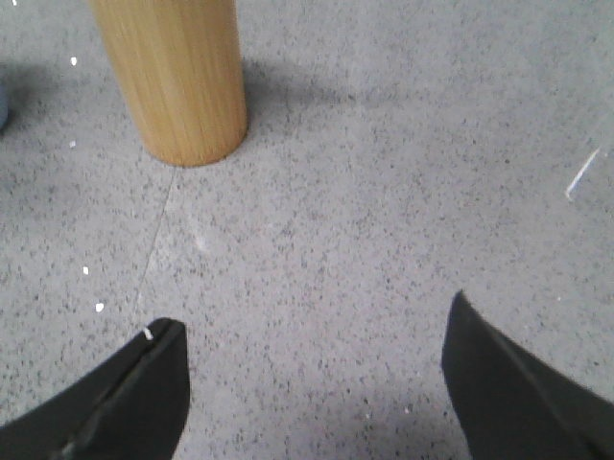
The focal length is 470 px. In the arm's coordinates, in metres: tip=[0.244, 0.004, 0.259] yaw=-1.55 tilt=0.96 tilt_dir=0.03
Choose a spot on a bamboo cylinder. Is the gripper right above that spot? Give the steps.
Bamboo cylinder: pixel (174, 53)
Where the gripper would land: (319, 451)
Gap right in the picture ≈ -0.074 m
Gap up in the picture ≈ 0.184 m
Picture right, in the arm's axes = (cos(yaw), sin(yaw)) = (cos(-1.55), sin(-1.55)) = (0.021, -1.000)
Picture up, in the arm's axes = (-sin(yaw), cos(yaw)) = (1.000, 0.021)
Move = gap right * picture right + gap up * picture up = -0.074 * (0.021, -1.000) + 0.184 * (1.000, 0.021) = (0.182, 0.078) m
New position = tip + move = (0.244, 0.004) + (0.182, 0.078) = (0.426, 0.082) m
Length of the move = sqrt(0.182^2 + 0.078^2) = 0.198 m
Lined up (within 0.02 m)? 0.198 >= 0.02, so no
